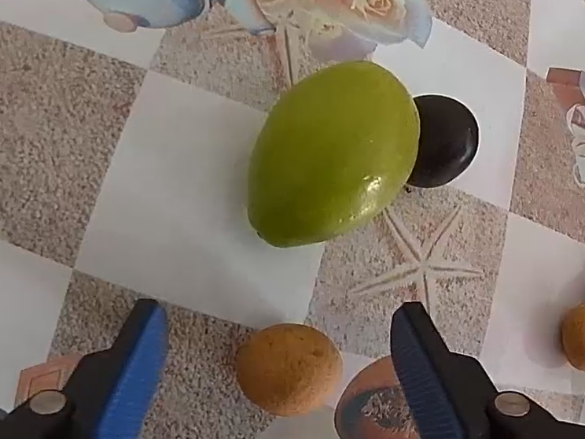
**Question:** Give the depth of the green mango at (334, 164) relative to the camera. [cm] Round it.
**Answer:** 11cm.

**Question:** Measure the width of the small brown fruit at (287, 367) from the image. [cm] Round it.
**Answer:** 3cm.

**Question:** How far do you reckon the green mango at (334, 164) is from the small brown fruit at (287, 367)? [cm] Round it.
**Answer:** 5cm.

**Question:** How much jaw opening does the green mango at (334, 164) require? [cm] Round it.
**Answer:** 5cm.

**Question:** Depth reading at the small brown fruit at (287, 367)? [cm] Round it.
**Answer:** 11cm.

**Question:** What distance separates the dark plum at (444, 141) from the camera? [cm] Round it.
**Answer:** 13cm.

